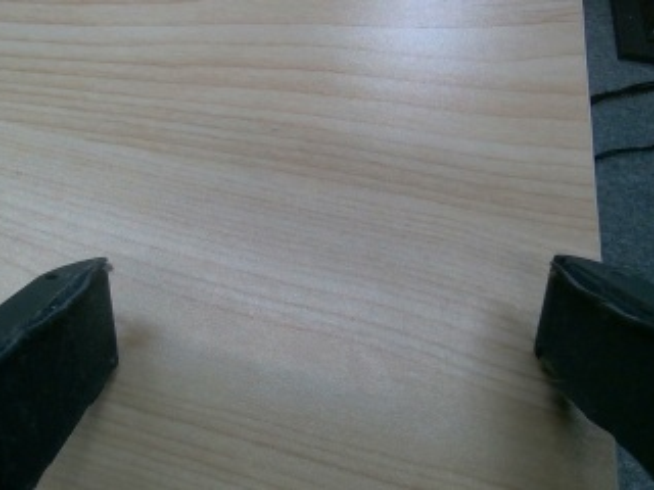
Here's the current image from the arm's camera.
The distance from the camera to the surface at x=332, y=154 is 14.1 cm.
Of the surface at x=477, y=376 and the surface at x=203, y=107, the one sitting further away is the surface at x=203, y=107.
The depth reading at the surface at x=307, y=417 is 11.0 cm.
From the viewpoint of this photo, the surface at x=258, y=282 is 12.3 cm away.
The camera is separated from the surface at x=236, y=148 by 14.1 cm.
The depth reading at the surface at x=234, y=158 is 14.0 cm.
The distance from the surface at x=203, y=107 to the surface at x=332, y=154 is 4.8 cm.
